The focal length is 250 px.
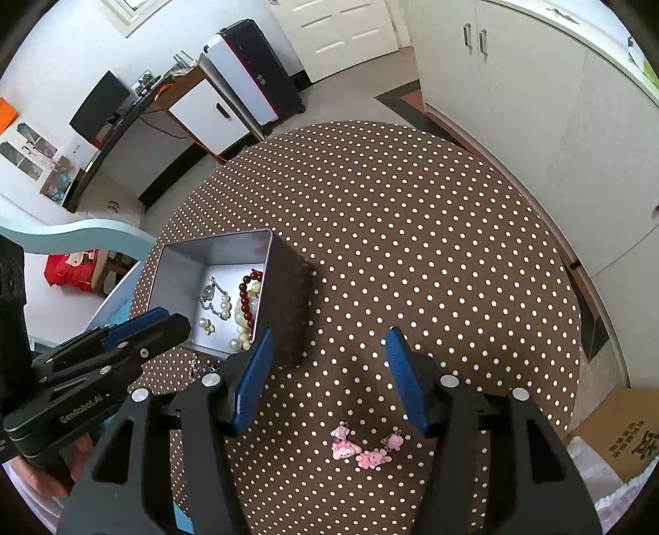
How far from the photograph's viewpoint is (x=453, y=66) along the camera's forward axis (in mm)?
693

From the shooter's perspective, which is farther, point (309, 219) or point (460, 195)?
point (309, 219)

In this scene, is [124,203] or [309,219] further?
[124,203]

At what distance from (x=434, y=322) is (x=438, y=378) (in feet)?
0.397

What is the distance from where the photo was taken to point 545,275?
160 mm

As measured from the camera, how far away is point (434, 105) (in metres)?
1.058

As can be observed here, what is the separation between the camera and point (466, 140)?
3.298 ft

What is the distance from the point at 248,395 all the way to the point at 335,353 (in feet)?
0.458

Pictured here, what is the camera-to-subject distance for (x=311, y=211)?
26.9 centimetres

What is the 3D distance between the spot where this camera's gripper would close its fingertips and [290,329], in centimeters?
8.4

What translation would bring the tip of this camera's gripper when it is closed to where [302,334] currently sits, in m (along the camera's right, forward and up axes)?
(-0.027, 0.091, -0.022)

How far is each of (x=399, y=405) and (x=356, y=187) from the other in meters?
0.212

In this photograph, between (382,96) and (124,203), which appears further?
(124,203)

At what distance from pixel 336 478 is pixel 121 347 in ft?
0.644

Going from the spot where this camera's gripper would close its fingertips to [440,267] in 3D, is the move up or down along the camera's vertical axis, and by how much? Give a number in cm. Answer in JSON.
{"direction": "up", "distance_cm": 3.8}

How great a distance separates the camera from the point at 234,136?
133.6 centimetres

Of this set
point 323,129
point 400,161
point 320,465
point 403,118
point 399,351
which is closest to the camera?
point 399,351

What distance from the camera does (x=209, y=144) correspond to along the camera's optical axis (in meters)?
1.287

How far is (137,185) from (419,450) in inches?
101.60

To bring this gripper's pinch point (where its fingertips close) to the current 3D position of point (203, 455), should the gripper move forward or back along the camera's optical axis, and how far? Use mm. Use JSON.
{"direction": "back", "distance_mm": 87}

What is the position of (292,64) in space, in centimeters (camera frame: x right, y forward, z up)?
(-30.8, 152.2, 161.9)

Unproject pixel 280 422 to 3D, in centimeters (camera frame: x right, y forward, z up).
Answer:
(-4.7, 20.3, -14.3)

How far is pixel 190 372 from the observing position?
0.259 meters

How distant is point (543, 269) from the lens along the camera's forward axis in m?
0.163

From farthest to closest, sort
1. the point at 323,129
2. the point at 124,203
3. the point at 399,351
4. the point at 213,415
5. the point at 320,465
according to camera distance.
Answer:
the point at 124,203, the point at 323,129, the point at 320,465, the point at 399,351, the point at 213,415

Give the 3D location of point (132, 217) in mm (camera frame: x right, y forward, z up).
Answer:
(-1777, 1734, 462)

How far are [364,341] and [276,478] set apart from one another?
166mm
